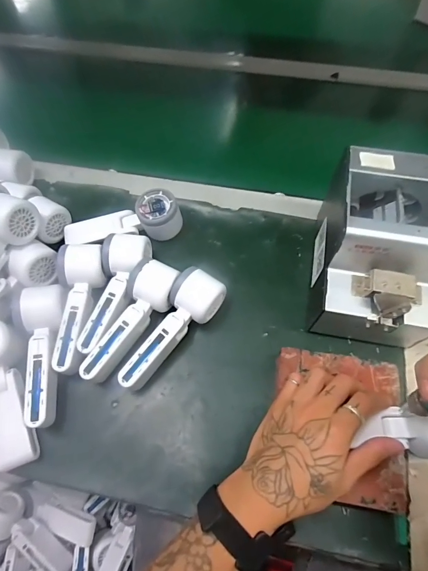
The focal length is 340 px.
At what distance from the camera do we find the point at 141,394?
418 mm

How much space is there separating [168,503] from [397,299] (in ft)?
1.054

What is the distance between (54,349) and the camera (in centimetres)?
40.3

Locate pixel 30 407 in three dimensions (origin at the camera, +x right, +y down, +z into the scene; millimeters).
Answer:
(-202, 134, 377)

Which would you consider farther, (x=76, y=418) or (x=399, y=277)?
(x=76, y=418)

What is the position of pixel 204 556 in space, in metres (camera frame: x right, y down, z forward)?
(-0.008, 0.221, 0.281)

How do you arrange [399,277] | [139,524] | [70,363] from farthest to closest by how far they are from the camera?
[139,524]
[70,363]
[399,277]

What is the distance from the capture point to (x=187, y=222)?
51.4 cm

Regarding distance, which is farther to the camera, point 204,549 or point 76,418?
point 76,418

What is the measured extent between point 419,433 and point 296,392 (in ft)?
0.404

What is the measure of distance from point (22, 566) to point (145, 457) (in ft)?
1.315

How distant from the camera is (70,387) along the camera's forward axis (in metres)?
0.416

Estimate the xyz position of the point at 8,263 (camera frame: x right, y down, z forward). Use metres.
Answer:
(-0.261, -0.027, 0.436)

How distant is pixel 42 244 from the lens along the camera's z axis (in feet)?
1.487

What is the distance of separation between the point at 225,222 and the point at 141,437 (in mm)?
311

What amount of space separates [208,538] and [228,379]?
16.6 centimetres

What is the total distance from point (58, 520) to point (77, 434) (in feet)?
0.995

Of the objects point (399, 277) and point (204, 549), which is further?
point (399, 277)

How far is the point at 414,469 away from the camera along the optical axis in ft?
1.222

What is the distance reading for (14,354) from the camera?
0.403 m

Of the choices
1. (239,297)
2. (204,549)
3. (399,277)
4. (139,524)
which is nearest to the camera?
(204,549)

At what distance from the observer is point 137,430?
1.308 feet

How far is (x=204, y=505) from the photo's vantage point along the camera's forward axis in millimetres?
312
